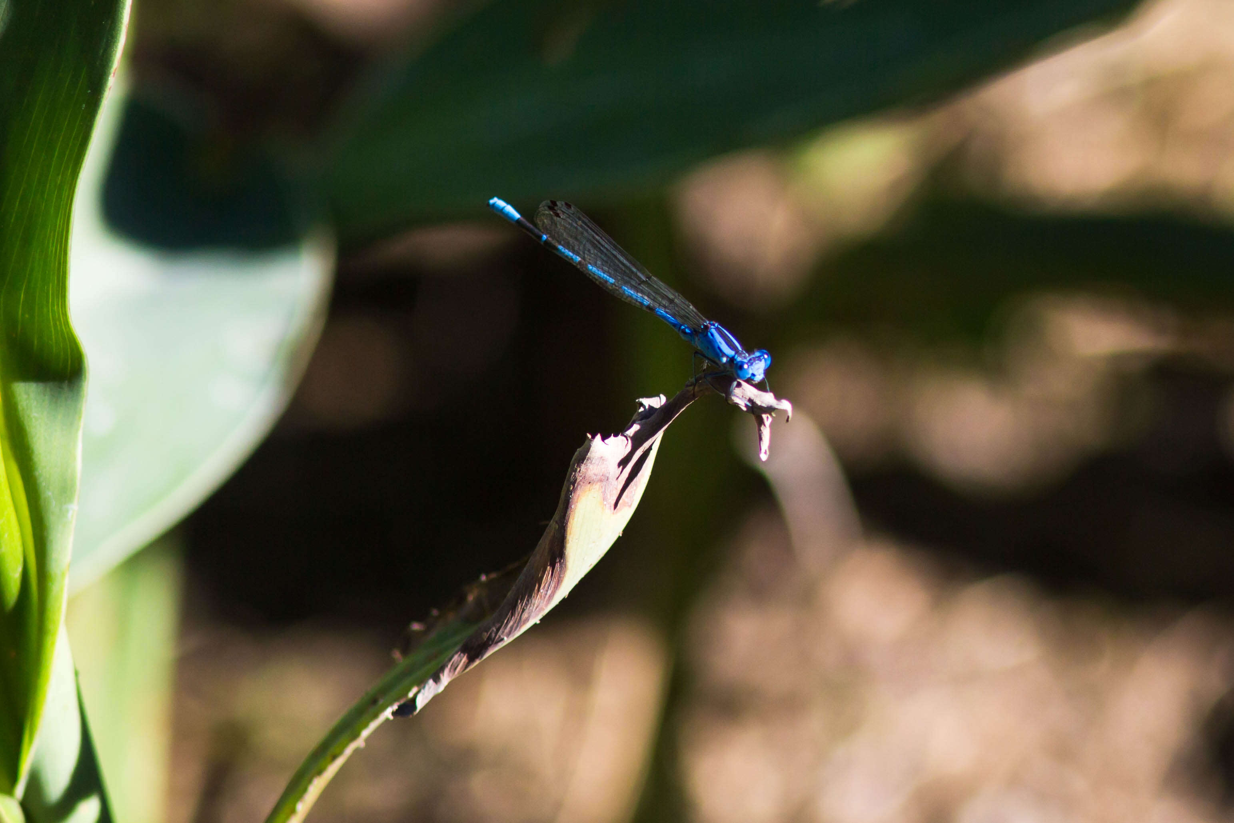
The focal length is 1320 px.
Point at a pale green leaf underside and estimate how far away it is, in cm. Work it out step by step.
Position in the image: (176, 364)
Opposite edges: (95, 579), (125, 98)
Size in the image = √((125 − 95)² + (579 − 98)²) = 482 px
True size ≈ 6.5 cm
Distance = focal length × true size / size in the image = 1320 × 6.5 / 482 = 17.8 cm
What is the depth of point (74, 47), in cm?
11.4
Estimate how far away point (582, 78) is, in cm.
21.8
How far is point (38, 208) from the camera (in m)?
0.113
